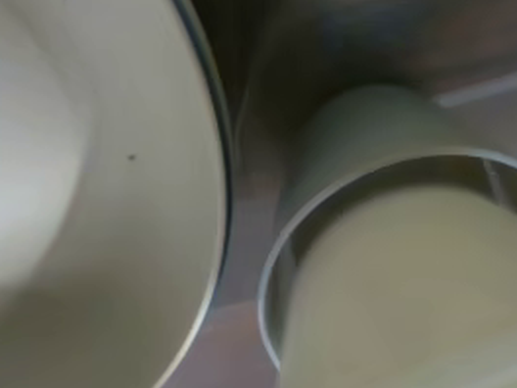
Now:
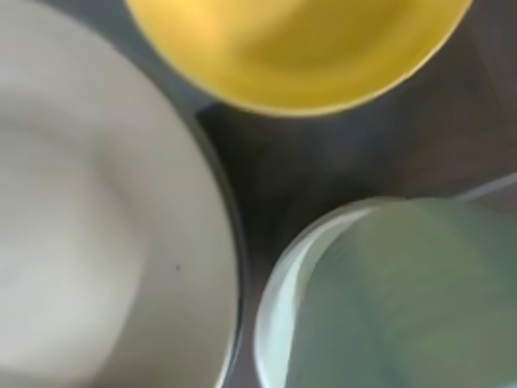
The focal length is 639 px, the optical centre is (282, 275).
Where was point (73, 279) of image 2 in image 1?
out of view
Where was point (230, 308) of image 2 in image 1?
[209, 245]
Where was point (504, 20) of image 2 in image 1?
out of view
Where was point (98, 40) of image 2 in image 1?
out of view
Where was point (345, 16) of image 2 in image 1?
out of view
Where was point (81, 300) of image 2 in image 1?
out of view
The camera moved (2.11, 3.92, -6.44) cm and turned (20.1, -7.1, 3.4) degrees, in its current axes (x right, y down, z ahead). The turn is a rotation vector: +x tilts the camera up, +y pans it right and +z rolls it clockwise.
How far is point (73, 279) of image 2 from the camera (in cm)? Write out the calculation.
In image 1: out of view, so can't triangulate
Depth by eye ≈ 26.9 cm
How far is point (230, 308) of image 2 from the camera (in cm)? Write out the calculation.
In image 1: (209, 245)
Lens distortion: small
With the camera's turn undone = (209, 245) rotated by (-20.1, 7.1, -3.4) degrees = (293, 477)
Shift in y = 477 − 308 = 169 px
Pixels from centre = 477 − 275 = 202 px
Depth = (focal length × move down − pixels from centre × move ahead) ÷ shift = (639 × 3.92 − 202 × (-6.44)) ÷ 169 = (2504.88 − (-1300.88)) ÷ 169 = 3805.76 ÷ 169 = 22.5 cm
